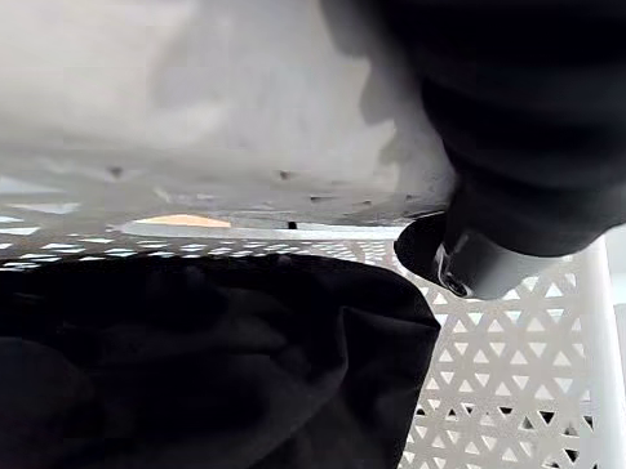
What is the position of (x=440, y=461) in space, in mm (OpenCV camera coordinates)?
(67, 120, 207)

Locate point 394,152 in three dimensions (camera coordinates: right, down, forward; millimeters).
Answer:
(14, -14, 67)

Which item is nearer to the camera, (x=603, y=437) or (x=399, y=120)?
(x=399, y=120)

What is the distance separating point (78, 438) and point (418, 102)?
10.6 centimetres

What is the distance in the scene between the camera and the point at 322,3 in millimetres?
46

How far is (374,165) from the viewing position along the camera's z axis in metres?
0.066

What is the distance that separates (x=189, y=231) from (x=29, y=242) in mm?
33

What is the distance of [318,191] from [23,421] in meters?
0.084

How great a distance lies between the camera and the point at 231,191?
0.204 ft

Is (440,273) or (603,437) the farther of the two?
(603,437)

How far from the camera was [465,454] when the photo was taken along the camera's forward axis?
0.199 m

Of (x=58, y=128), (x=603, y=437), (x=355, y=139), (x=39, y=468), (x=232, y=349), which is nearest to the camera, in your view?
(x=58, y=128)

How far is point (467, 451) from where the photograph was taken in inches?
7.82

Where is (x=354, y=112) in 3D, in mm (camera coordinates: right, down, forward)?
(6, -18, 58)

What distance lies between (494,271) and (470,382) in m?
0.148

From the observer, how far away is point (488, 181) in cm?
5.9

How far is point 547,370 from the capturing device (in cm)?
17.8

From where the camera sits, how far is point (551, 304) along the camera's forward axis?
18.3cm

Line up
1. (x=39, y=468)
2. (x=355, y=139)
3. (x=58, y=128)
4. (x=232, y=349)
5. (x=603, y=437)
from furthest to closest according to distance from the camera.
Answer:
(x=603, y=437), (x=232, y=349), (x=39, y=468), (x=355, y=139), (x=58, y=128)

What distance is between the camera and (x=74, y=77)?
0.123ft

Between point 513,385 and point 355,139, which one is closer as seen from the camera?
point 355,139

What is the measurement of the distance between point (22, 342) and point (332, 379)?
0.088 meters

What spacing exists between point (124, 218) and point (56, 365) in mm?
49
